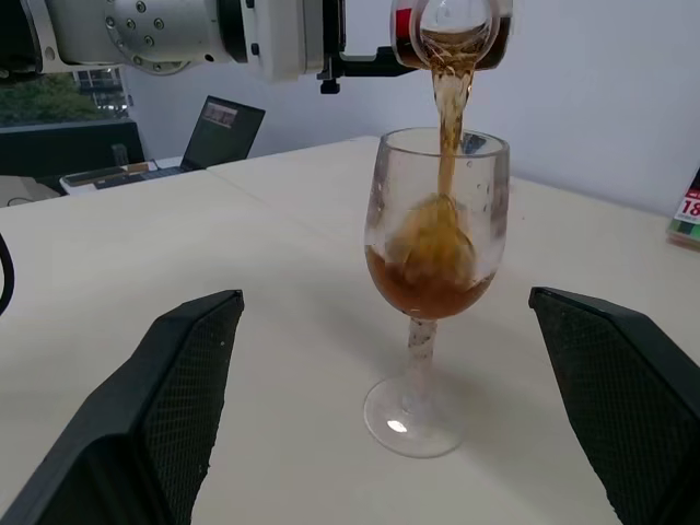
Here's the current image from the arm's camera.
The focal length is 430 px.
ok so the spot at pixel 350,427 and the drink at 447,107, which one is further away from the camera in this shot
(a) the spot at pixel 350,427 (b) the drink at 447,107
a
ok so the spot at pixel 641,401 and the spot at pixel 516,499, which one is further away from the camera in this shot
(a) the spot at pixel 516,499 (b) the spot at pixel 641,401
a
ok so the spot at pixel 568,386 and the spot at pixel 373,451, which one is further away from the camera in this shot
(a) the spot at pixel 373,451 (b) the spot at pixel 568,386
a
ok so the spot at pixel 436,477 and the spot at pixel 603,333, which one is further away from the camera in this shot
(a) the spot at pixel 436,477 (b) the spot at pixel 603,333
a
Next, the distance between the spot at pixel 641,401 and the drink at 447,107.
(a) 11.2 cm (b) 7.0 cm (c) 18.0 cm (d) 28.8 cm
c
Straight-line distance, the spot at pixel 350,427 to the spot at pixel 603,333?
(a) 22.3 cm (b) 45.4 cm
a
